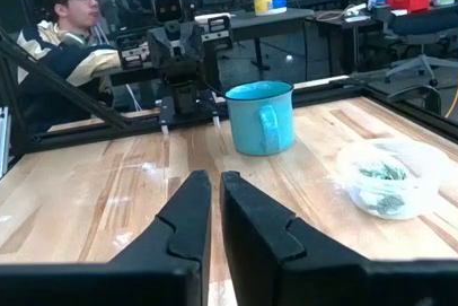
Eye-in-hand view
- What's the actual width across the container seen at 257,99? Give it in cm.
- around 9.6 cm
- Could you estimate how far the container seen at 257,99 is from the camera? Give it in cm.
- around 53.6 cm
